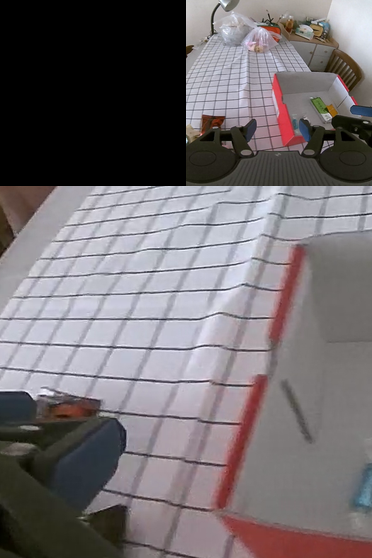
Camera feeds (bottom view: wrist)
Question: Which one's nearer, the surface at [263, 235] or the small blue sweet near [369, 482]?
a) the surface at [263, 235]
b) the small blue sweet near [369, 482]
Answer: b) the small blue sweet near [369, 482]

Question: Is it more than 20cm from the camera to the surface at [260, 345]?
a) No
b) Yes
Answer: b) Yes

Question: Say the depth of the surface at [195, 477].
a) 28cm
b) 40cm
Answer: b) 40cm

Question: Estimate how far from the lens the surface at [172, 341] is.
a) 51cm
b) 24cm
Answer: a) 51cm

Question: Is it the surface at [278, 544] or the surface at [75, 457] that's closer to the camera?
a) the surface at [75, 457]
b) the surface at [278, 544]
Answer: a) the surface at [75, 457]

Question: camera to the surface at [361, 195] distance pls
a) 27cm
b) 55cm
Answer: b) 55cm

